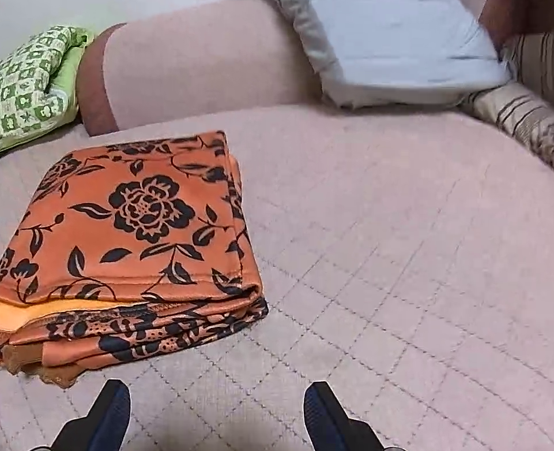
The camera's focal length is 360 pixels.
**How much distance separates the camera from point column 210, row 360?**
23.5 centimeters or so.

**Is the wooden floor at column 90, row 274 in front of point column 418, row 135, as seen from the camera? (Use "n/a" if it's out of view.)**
n/a

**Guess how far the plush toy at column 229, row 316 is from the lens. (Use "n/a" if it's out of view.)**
n/a

**Can the camera see the folded garment right now?**
yes

**Depth of point column 33, row 144 from the viewer?**
63.7 centimeters from the camera.

